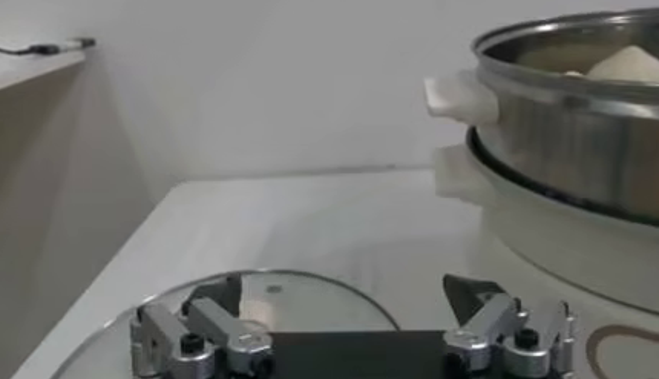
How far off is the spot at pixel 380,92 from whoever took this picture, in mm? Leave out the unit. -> 680
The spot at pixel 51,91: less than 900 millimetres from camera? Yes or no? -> yes
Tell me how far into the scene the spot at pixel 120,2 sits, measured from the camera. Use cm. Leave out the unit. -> 64.4
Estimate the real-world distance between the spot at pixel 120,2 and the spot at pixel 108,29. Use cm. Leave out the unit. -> 4.2
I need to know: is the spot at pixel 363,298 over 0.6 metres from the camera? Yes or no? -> no
